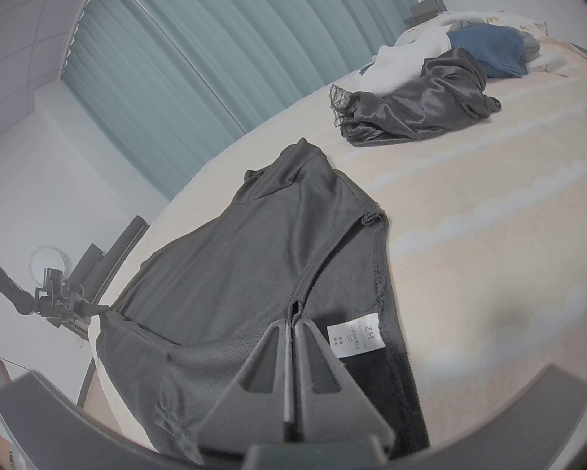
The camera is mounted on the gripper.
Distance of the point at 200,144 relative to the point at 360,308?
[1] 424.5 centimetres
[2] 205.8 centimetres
[2] 205.8 centimetres
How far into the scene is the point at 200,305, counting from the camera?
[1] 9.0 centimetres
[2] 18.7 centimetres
[2] 18.7 centimetres
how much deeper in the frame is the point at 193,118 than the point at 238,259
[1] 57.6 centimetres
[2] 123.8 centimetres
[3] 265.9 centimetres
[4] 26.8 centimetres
[2] 123.8 centimetres
